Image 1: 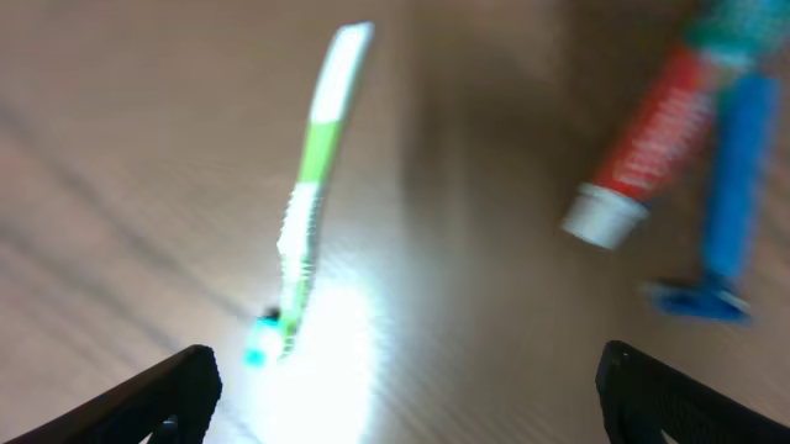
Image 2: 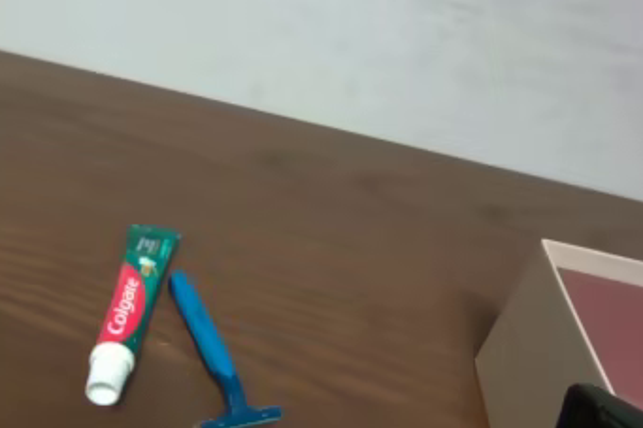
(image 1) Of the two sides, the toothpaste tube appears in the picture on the right.
